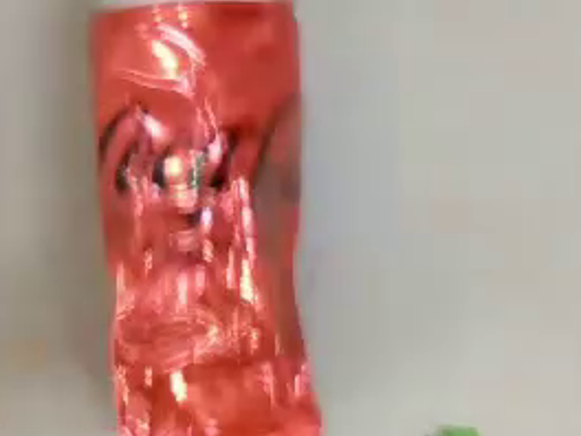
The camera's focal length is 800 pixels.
Query: How much extra distance from the camera does the spot at pixel [474, 128] have compared with the spot at pixel [150, 225]? Round it.
Result: approx. 8 centimeters
Query: How much distance separates the camera from the spot at pixel [346, 86]? Round it.
Result: approx. 24 centimeters
Query: Camera distance of the spot at pixel [566, 86]? Round it.
Result: approx. 27 centimeters
Query: More than 10 centimeters between the camera and the spot at pixel [280, 93]?
Result: yes
Query: If I'm looking through this camera, how far away is the spot at pixel [502, 82]? Round it.
Result: approx. 26 centimeters
